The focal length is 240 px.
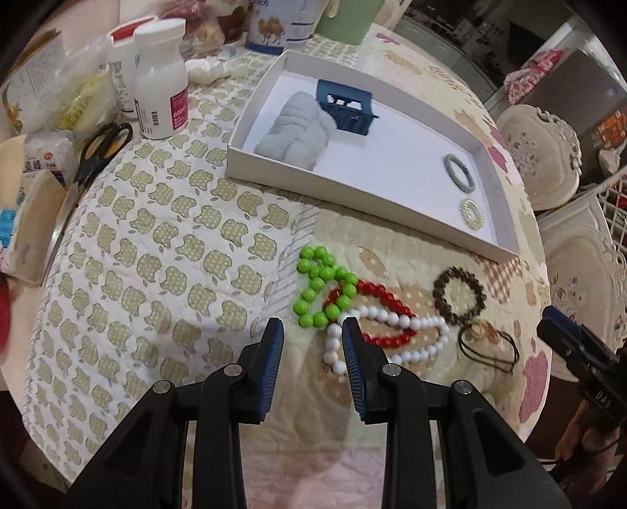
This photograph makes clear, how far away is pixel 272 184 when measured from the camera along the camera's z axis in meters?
0.175

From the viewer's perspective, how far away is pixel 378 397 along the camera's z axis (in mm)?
69

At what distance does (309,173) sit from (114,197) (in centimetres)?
15.4

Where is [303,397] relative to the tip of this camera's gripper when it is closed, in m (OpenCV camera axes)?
(-0.006, 0.055, 0.011)

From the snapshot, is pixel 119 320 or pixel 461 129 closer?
pixel 119 320

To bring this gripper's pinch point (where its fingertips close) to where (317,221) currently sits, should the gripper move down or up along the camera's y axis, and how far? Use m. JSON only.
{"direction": "up", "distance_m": 0.067}

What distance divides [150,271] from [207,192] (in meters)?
0.072

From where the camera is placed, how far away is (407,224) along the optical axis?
19.9 cm

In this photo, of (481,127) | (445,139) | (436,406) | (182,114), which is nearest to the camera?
(436,406)

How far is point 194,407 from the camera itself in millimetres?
64

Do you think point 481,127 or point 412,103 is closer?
point 412,103

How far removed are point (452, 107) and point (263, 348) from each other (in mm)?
577

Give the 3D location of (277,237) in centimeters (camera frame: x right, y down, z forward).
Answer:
(-2.6, -1.8, 17.1)

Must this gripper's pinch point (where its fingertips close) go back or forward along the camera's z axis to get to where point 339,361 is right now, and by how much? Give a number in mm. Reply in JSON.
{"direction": "forward", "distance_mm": 22}

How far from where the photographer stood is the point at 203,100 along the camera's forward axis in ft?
0.622

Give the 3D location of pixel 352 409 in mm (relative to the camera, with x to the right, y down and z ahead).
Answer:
(28, 105, 148)

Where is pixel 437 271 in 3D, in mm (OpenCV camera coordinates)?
(117, 8, 207)

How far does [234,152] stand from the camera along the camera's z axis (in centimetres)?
14.6

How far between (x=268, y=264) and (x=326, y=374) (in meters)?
0.085

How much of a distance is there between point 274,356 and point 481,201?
33.9cm

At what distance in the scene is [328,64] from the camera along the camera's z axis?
23.3 cm

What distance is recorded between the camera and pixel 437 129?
0.294 metres

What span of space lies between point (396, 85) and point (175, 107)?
1.185 ft

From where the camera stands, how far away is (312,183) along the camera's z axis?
0.166m

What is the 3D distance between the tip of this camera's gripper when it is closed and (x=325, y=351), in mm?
37

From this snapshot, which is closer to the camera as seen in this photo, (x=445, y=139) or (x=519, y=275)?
(x=519, y=275)

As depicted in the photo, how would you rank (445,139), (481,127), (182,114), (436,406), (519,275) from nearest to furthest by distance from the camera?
(436,406) < (182,114) < (519,275) < (445,139) < (481,127)
